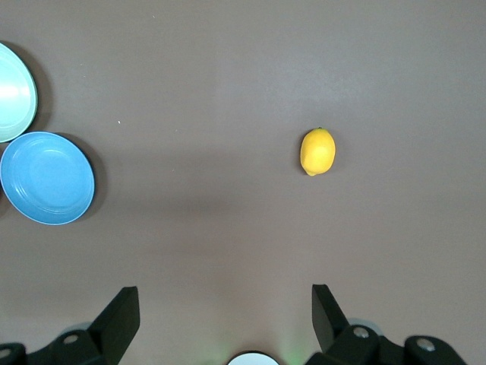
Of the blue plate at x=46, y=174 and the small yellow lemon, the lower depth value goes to the small yellow lemon.
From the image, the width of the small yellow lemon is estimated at 62 mm.
